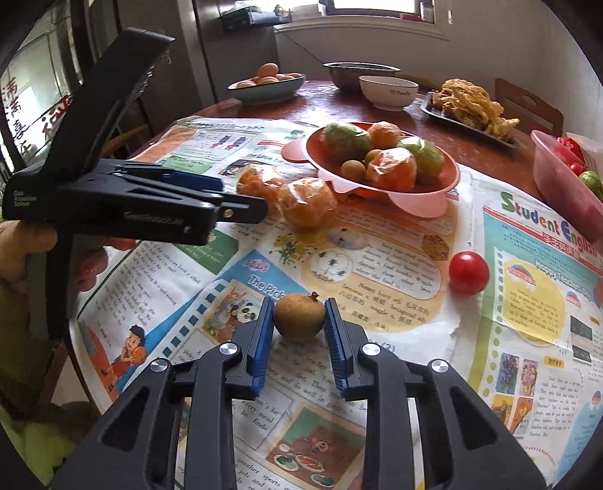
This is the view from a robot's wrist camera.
The surface at 238,114 is more remote from the camera than the surface at 297,239 by 9.3 in.
In this image, the depth of the surface at 299,183 is roughly 6.2 in.
The distance between the lens and the surface at 170,376 is 2.4 in.
Measured from the camera, the closer of the surface at 273,337 and the surface at 407,381 is the surface at 407,381.
The camera is separated from the surface at 366,250 by 6.0 in.
The surface at 170,376 and the surface at 297,239 sit about 4.9 in from each other.
The vector from the surface at 238,114 to the surface at 407,381 has a length of 19.5 in.
